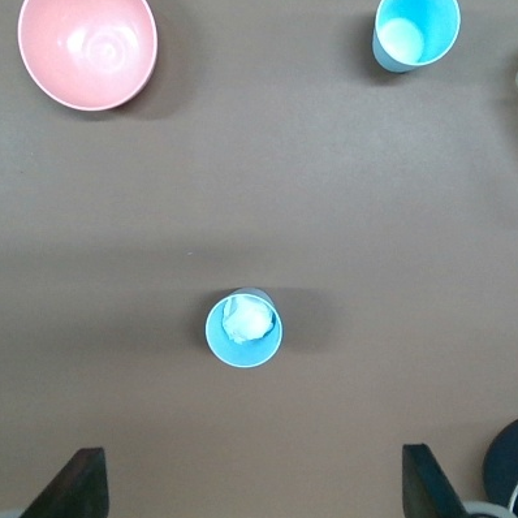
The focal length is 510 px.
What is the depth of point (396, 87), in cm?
54.0
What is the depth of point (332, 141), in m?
0.551
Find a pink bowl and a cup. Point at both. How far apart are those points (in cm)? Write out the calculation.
Pink bowl: at (85, 26), depth ≈ 51.9 cm
Cup: at (418, 13), depth ≈ 50.8 cm
Difference across the image ≈ 34.3 cm
Depth difference = 51.9 - 50.8 = 1.1 cm
Total distance = √(difference across the image² + depth difference²) = √(34.3² + 1.1²) = 34.3 cm
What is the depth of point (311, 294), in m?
0.582
